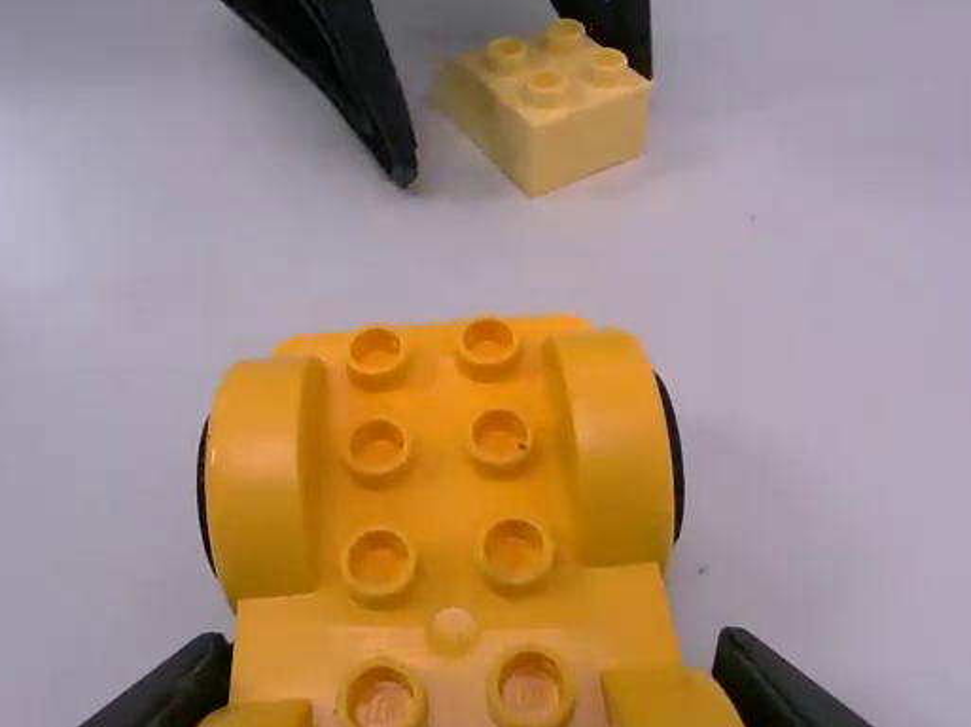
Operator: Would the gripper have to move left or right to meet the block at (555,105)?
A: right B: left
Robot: A
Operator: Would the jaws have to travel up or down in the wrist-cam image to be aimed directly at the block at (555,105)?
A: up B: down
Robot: A
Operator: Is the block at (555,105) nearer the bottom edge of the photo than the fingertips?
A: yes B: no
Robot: B
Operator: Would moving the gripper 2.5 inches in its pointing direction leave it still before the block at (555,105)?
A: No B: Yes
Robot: B
